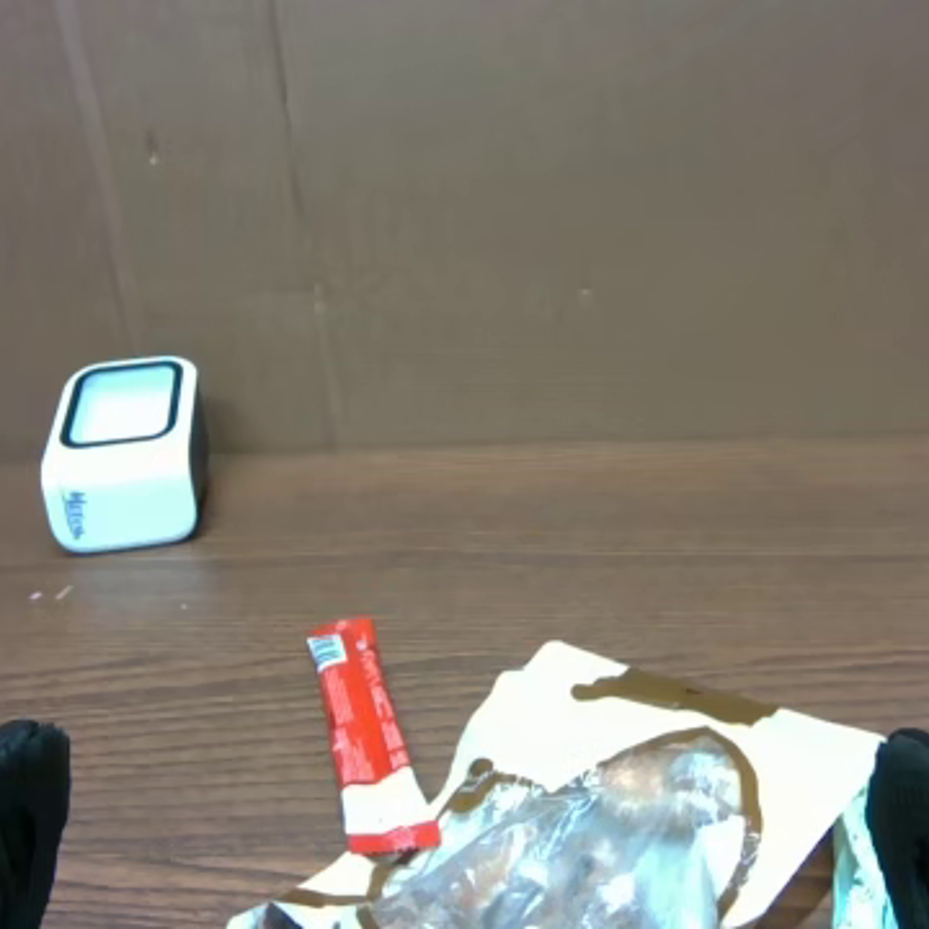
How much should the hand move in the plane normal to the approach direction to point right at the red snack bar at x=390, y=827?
The gripper should go 3.1 cm left and 17.5 cm down.
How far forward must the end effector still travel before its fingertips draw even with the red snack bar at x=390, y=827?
14.8 cm in the pointing direction.
